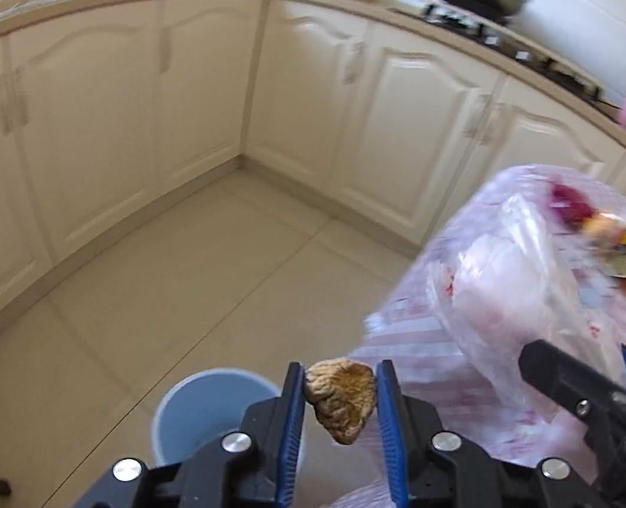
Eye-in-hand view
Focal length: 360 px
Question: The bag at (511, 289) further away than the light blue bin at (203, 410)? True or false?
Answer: False.

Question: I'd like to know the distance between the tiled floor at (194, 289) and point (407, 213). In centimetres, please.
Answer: roughly 74.4 centimetres

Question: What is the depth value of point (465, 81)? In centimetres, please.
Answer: Depth: 87.9 centimetres.

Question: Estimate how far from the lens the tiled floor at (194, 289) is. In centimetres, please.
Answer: Looks like 104.4 centimetres.

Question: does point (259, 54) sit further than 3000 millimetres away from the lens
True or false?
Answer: False.

